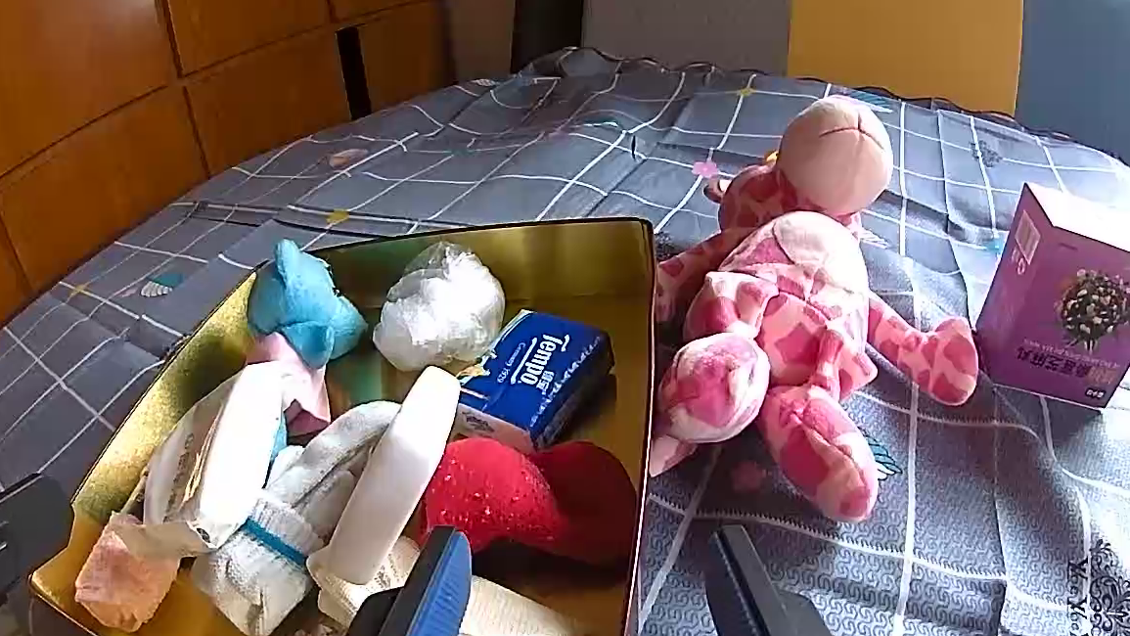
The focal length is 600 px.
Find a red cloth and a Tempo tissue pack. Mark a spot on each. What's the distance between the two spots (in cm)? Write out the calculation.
Red cloth: at (532, 493), depth ≈ 21.2 cm
Tempo tissue pack: at (537, 371), depth ≈ 26.8 cm
Gap across the image ≈ 4.4 cm
Depth gap = 26.8 − 21.2 = 5.6 cm
Total distance = √(gap across the image² + depth gap²) = √(4.4² + 5.6²) = 7.1 cm
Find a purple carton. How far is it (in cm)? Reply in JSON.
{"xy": [1070, 302], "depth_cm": 25.9}
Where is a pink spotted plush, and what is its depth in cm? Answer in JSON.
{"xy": [796, 322], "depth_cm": 25.3}
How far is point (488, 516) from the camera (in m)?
0.203
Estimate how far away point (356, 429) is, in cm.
25.0
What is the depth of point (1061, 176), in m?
0.518
